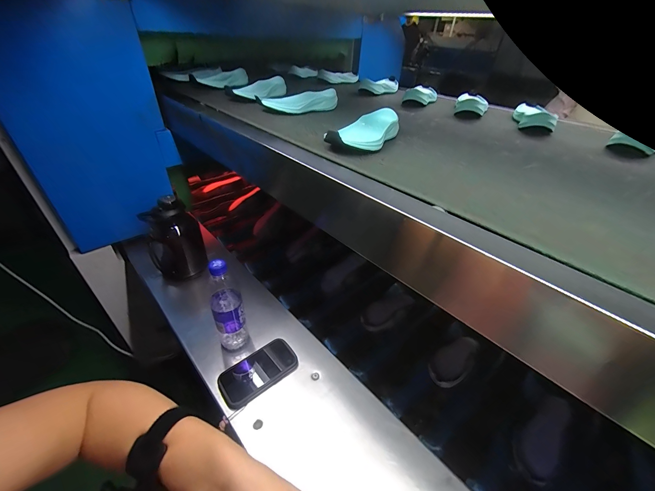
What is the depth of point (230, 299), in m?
0.559
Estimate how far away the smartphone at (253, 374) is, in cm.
59.4
